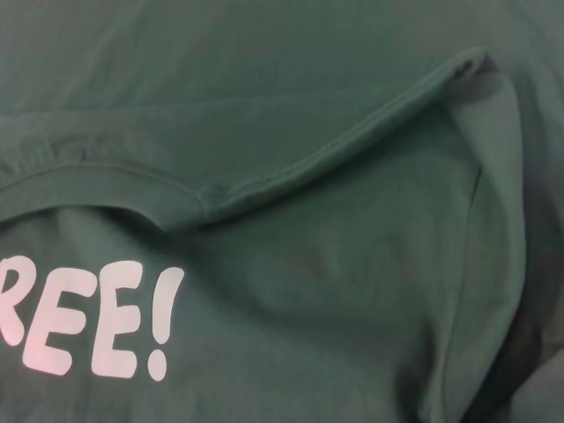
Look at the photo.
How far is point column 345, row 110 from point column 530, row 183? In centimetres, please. 10
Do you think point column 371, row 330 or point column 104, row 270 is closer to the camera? point column 371, row 330
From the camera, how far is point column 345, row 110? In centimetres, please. 27
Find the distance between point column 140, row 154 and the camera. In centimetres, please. 31
